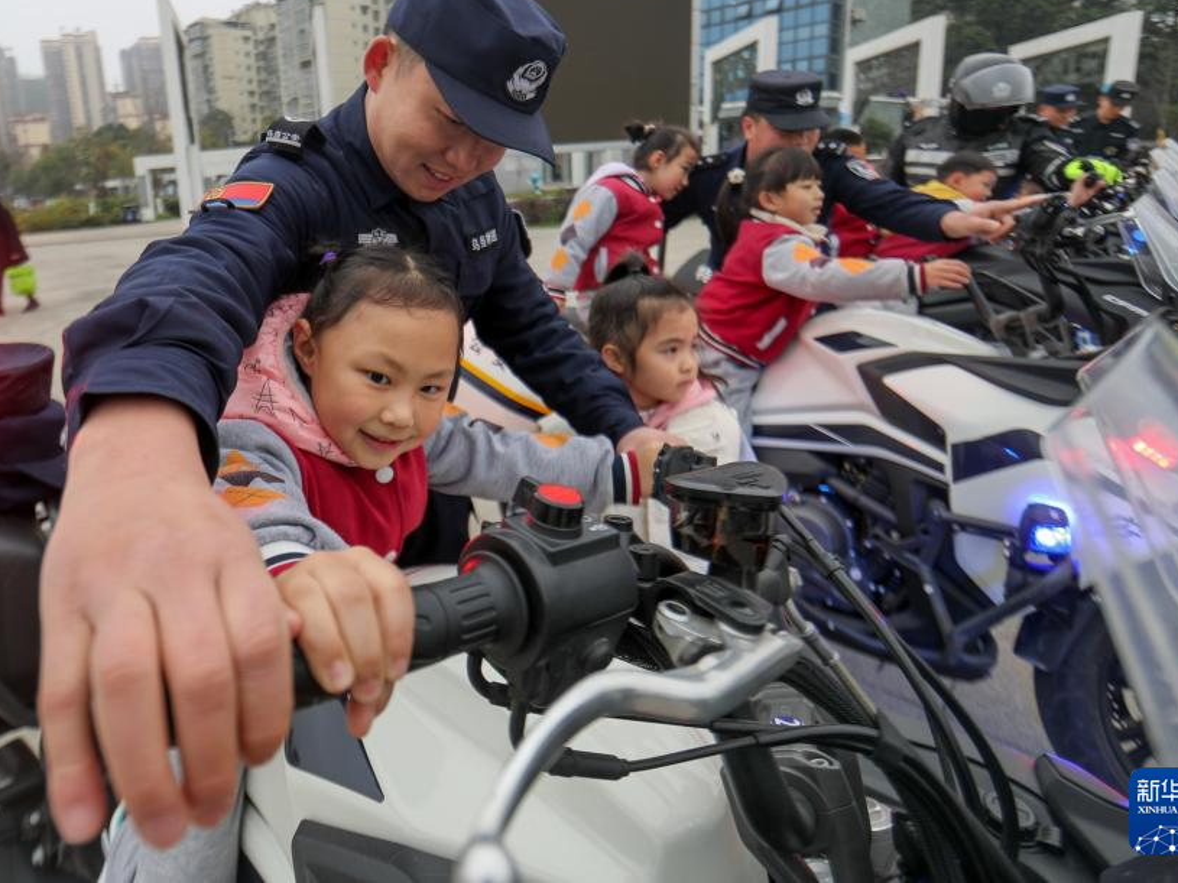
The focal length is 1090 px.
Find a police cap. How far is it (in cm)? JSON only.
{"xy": [483, 48], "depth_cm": 102.6}
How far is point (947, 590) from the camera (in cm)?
171.3
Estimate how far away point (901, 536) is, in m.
1.739
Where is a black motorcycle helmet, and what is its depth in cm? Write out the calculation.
Pixel: (987, 93)
Edges: (951, 126), (1021, 64)
Apparent span = sqrt((1021 - 951)^2 + (126 - 64)^2) = 94 px
Physical span ≈ 24.7 cm
Distance from the camera = focal length * physical span / apparent span = 1090 * 24.7 / 94 = 286.4 cm
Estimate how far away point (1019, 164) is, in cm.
320.9
